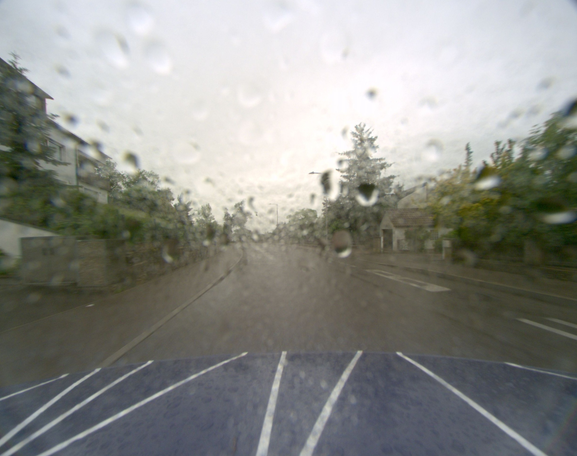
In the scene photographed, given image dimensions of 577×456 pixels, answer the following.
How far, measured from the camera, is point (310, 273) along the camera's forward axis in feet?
33.3

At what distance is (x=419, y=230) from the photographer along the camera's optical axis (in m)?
20.7

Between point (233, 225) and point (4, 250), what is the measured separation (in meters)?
64.7

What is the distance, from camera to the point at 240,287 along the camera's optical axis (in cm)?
777

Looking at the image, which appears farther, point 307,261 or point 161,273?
point 307,261

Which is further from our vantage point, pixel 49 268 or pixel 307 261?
pixel 307 261

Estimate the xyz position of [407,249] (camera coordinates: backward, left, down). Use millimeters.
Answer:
(-20992, -11075, 2054)

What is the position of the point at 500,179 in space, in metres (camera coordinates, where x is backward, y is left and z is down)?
(-8.68, -7.99, -1.80)

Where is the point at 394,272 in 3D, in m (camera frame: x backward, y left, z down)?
(-9.62, -4.56, 1.94)

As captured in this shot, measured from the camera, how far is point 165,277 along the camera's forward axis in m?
8.84

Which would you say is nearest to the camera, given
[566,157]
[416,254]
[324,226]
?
[566,157]

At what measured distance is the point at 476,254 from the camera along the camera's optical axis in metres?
9.46

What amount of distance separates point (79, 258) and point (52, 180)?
219 inches

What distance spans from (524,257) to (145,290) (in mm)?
12835

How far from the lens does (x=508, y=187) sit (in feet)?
27.3

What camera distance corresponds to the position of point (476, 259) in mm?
9476

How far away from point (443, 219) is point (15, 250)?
51.1ft

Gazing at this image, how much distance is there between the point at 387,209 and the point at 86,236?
2420 cm

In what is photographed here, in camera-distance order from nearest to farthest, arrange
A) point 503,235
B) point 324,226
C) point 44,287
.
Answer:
point 44,287, point 503,235, point 324,226

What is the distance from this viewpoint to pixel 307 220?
47.1 m

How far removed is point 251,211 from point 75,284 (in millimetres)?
61678

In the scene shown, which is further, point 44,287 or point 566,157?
point 566,157

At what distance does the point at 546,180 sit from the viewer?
8.10 m
